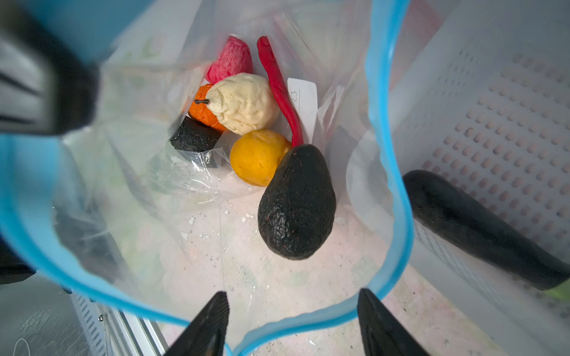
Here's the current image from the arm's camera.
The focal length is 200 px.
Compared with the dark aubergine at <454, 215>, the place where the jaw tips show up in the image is lower.
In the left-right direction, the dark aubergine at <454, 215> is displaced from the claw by 14 centimeters to the right.
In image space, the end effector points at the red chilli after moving up.
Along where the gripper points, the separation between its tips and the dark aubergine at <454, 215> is 8 centimeters.
